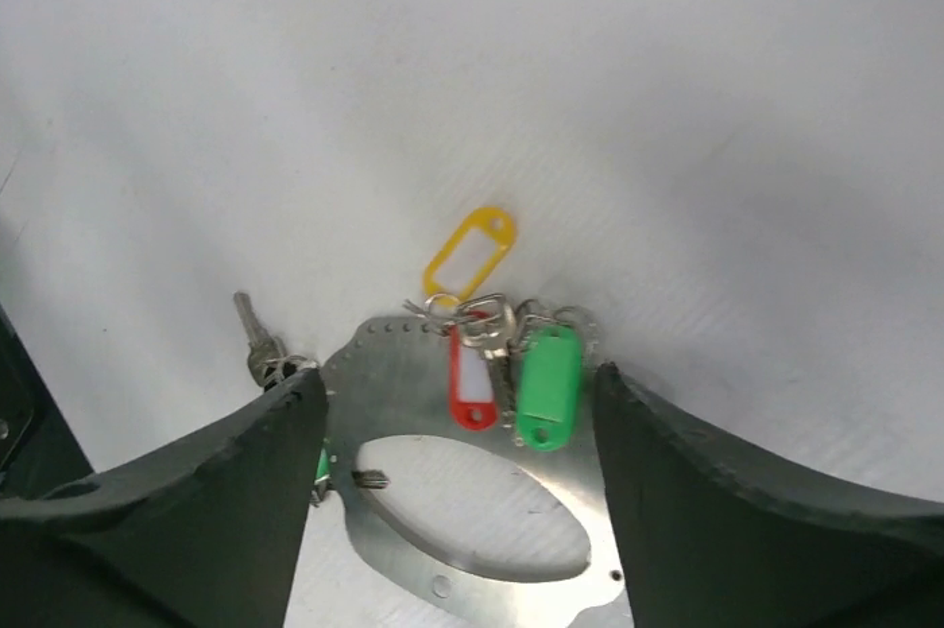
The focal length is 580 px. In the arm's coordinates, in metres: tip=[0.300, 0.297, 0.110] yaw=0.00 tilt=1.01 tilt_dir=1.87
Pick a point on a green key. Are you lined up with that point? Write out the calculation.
Green key: pixel (548, 388)
Where the gripper would land if it went straight down: (556, 366)
Error right in the picture ≈ -0.003 m
Error up in the picture ≈ -0.009 m
Picture right, in the arm's axes = (cos(yaw), sin(yaw)) = (cos(0.00), sin(0.00)) = (1.000, 0.000)
Picture up, in the arm's axes = (-sin(yaw), cos(yaw)) = (0.000, 1.000)
Move = error right × picture right + error up × picture up = -0.003 × (1.000, 0.000) + (-0.009) × (0.000, 1.000) = (-0.003, -0.009) m
Target = tip + move = (0.300, 0.297) + (-0.003, -0.009) = (0.297, 0.288) m
Length of the move = √((-0.003)² + (-0.009)²) = 0.009 m
Lined up (within 0.02 m)? 0.009 < 0.02, so yes
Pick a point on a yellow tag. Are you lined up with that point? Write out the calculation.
Yellow tag: pixel (480, 243)
Where the gripper would land if it went straight down: (556, 366)
Error right in the picture ≈ -0.033 m
Error up in the picture ≈ 0.052 m
Picture right, in the arm's axes = (cos(yaw), sin(yaw)) = (cos(0.00), sin(0.00)) = (1.000, 0.000)
Picture up, in the arm's axes = (-sin(yaw), cos(yaw)) = (0.000, 1.000)
Move = error right × picture right + error up × picture up = -0.033 × (1.000, 0.000) + 0.052 × (0.000, 1.000) = (-0.033, 0.052) m
Target = tip + move = (0.300, 0.297) + (-0.033, 0.052) = (0.267, 0.349) m
Length of the move = √((-0.033)² + 0.052²) = 0.062 m
Lined up (within 0.02 m)? 0.062 ≥ 0.02, so no
